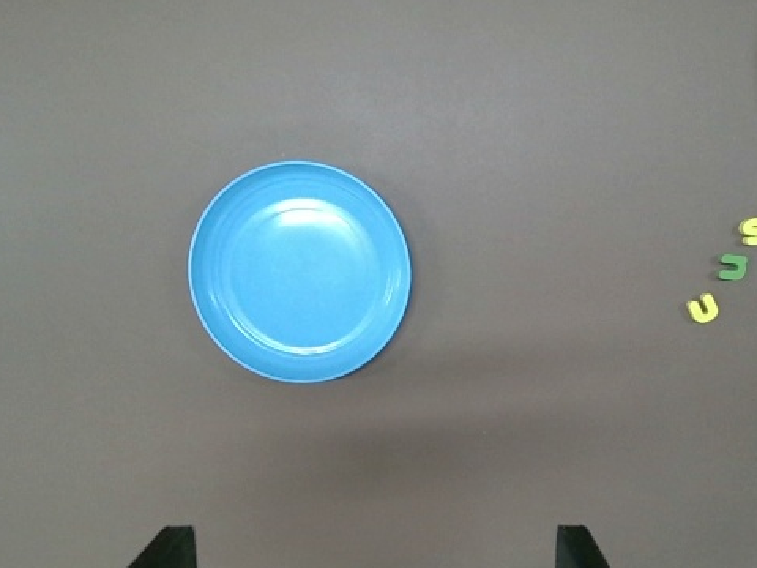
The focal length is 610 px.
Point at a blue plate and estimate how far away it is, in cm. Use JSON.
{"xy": [297, 262], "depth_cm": 55.9}
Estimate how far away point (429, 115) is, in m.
0.55
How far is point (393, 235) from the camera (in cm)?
54.2
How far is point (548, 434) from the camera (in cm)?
58.8
